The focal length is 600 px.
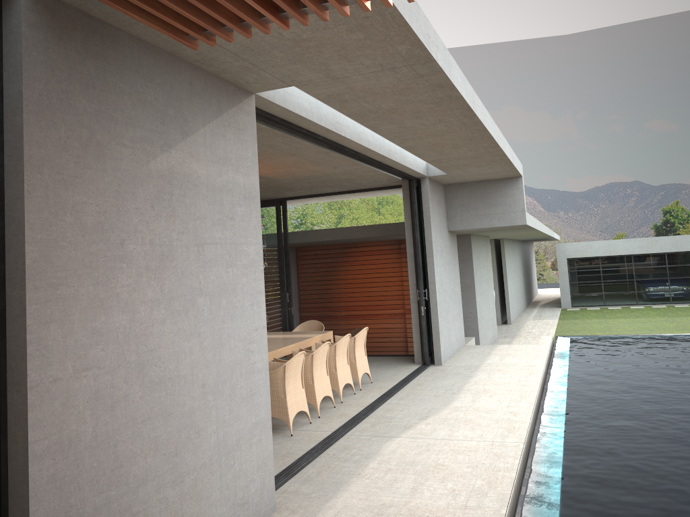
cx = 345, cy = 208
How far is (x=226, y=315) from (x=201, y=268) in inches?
16.9

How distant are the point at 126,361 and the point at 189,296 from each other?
657mm

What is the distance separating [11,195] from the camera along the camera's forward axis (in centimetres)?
274

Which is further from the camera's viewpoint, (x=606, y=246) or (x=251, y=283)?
(x=606, y=246)

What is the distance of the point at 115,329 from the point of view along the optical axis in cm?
316

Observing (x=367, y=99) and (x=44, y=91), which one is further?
(x=367, y=99)

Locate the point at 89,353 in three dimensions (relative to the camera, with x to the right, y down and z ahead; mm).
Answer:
(-1280, 724, 2981)

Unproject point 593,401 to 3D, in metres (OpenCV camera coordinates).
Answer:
(3.00, 2.34, 7.20)

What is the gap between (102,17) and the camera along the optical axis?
3.26 meters

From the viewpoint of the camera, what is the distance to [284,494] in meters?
4.87

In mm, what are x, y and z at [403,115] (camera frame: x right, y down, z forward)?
(585, -925, 5911)

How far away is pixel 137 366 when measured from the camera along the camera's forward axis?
329 cm

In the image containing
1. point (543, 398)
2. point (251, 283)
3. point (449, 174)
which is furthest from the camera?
point (449, 174)

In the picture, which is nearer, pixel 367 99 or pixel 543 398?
pixel 367 99

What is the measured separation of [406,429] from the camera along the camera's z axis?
6.49 m

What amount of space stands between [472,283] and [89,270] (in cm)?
1205

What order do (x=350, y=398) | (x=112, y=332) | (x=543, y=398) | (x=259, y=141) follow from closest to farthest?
(x=112, y=332)
(x=259, y=141)
(x=543, y=398)
(x=350, y=398)

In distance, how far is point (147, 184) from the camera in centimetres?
351

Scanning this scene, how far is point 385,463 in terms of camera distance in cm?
545

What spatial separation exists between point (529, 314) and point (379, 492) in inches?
806

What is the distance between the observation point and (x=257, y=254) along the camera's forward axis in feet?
15.2

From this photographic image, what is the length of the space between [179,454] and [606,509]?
2.99m

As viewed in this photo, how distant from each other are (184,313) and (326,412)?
4.16 meters
